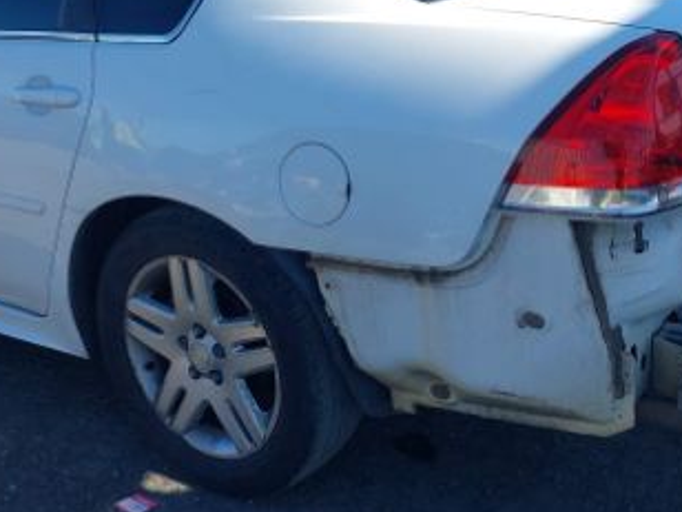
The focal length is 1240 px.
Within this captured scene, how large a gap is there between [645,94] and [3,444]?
82.4 inches

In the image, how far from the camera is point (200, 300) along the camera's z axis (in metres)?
3.00

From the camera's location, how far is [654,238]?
8.19 feet

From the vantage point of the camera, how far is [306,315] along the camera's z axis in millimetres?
2791

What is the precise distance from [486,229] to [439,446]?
3.54 feet

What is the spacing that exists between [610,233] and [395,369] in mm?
573

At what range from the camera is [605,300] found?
2464 mm

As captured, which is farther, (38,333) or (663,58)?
(38,333)

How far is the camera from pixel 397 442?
133 inches

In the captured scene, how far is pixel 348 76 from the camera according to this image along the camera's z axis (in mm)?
2592

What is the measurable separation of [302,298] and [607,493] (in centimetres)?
95

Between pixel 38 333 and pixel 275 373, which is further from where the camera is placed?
pixel 38 333

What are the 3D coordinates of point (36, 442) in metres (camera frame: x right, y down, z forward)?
(-0.87, 0.53, 3.53)

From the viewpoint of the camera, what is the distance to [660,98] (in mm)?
2427

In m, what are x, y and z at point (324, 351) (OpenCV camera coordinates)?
(-0.04, 0.21, 2.82)

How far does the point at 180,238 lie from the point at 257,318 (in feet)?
0.89

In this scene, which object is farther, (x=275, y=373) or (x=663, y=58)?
(x=275, y=373)

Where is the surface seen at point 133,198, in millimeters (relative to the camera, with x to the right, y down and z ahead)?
(-508, -141, 3009)

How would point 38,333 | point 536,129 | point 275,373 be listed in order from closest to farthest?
point 536,129, point 275,373, point 38,333

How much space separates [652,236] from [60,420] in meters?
1.92

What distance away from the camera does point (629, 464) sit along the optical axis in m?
3.25

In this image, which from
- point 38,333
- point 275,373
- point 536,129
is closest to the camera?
point 536,129

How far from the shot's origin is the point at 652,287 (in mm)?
2521
